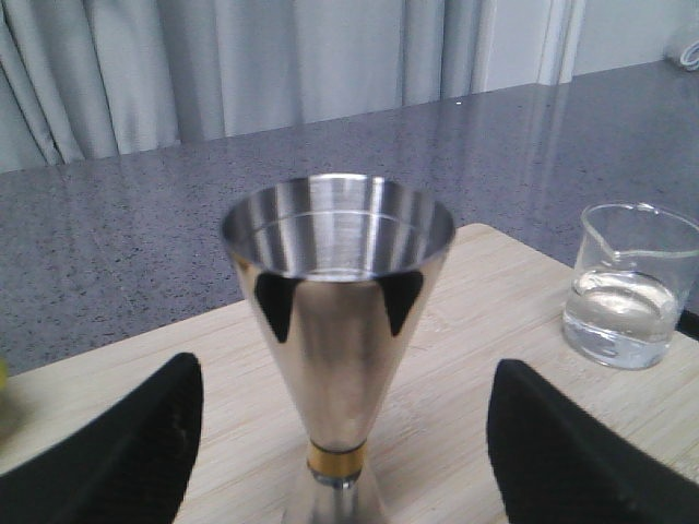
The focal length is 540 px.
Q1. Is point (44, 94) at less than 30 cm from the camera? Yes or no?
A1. no

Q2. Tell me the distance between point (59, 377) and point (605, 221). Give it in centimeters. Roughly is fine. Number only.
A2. 25

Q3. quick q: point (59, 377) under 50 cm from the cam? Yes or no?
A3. yes

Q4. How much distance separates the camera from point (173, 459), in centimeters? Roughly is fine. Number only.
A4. 10

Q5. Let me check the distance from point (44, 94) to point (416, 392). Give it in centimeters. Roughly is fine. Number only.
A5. 42

